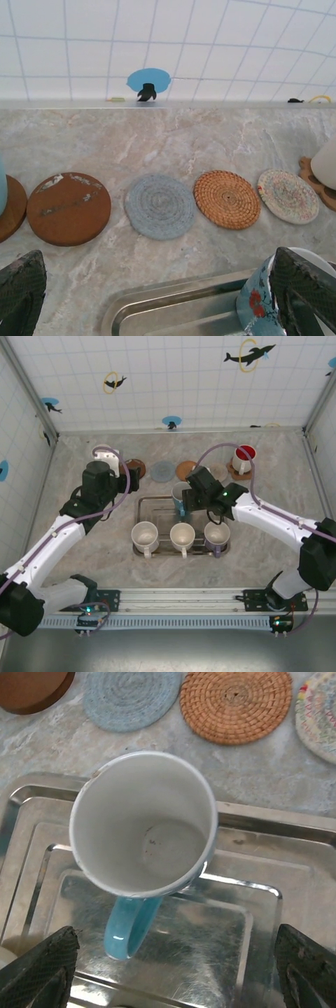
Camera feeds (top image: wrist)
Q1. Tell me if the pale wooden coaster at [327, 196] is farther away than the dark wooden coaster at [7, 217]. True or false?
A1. True

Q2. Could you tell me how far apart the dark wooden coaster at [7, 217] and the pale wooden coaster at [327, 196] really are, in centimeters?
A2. ~49.7 centimeters

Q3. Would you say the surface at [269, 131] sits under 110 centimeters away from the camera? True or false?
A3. True

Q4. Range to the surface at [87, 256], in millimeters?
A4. ~334 millimeters

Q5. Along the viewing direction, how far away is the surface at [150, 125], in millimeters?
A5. ~512 millimeters

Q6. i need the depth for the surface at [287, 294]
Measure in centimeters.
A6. ~8.5 centimeters

